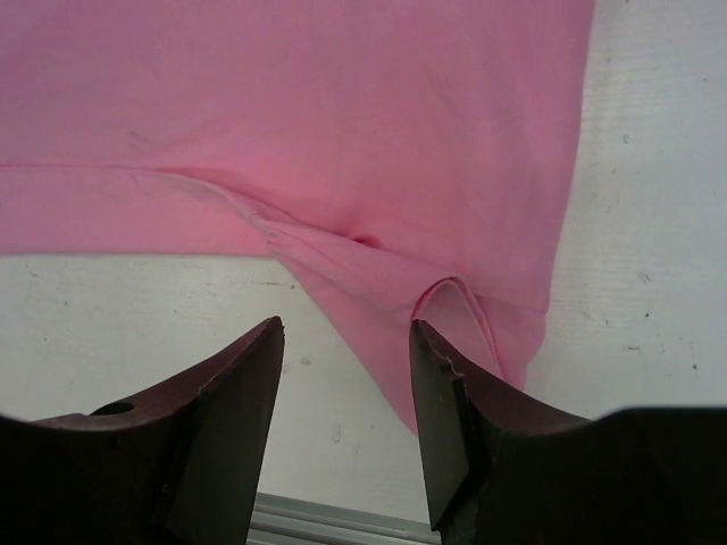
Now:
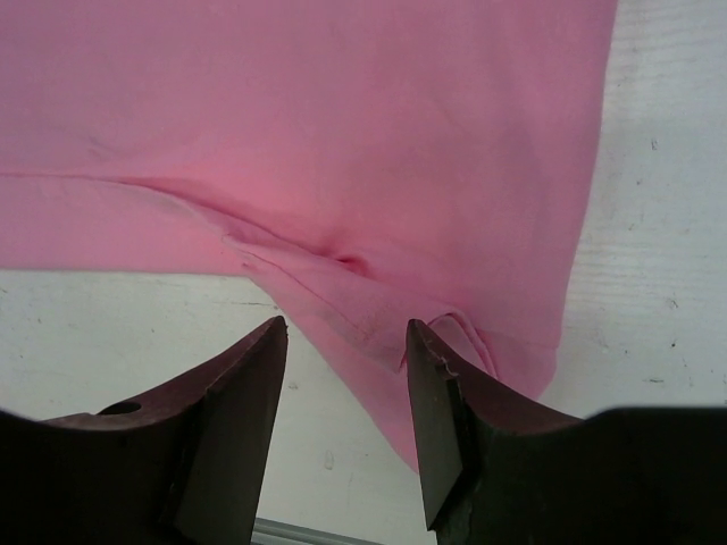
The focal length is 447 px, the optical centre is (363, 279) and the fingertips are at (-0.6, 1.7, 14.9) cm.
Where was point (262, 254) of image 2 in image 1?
[288, 230]
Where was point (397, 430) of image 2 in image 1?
[402, 399]
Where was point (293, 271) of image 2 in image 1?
[315, 244]
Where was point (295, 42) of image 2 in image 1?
[321, 46]
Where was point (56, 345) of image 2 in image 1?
[80, 327]
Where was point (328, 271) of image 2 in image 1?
[346, 244]
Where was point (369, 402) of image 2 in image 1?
[377, 372]
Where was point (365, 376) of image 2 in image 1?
[373, 346]
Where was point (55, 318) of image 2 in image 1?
[81, 301]
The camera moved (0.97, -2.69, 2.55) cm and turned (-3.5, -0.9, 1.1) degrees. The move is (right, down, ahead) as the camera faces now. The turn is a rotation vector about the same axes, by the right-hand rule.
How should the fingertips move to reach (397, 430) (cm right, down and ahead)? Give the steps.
Match in image 1: (402, 399)
Lens distortion: small
Corrected for the turn = (402, 399) rotated by (3.5, 0.9, -1.1) degrees = (410, 370)
Disparity in y = 370 - 430 = -60 px
Pixels from centre = 370 - 279 = 91 px
Depth = (focal length * move down - pixels from centre * move ahead) / disparity = (447 * (-2.69) - 91 * 2.55) / (-60) = (-1202.43 - 232.05) / (-60) = -1434.48 / (-60) = 23.9 cm
Right of the camera = (x - centre x) * depth / focal length = (397 - 363) * 23.9 / 447 = 1.8 cm
Down from the camera = (y - centre y) * depth / focal length = (430 - 279) * 23.9 / 447 = 8.1 cm
Offset = (right, down, depth) - fingertips = (1.8, 8.1, 23.9) - (-0.6, 1.7, 14.9) = (2.4, 6.4, 9.0) cm
Would the fingertips close on that exact spot? no
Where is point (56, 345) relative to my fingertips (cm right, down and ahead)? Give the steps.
Match in image 1: (80, 327)
Lens distortion: small
Corrected for the turn = (80, 327) rotated by (3.5, 0.9, -1.1) degrees = (92, 304)
Disparity in y = 304 - 345 = -41 px
Pixels from centre = 304 - 279 = 25 px
Depth = (focal length * move down - pixels from centre * move ahead) / disparity = (447 * (-2.69) - 25 * 2.55) / (-41) = (-1202.43 - 63.75) / (-41) = -1266.18 / (-41) = 30.9 cm
Right of the camera: about -21.6 cm
Down from the camera: about 4.6 cm
Offset = (right, down, depth) - fingertips = (-21.6, 4.6, 30.9) - (-0.6, 1.7, 14.9) = (-21.0, 2.9, 16.0) cm
Would the fingertips close on that exact spot? no
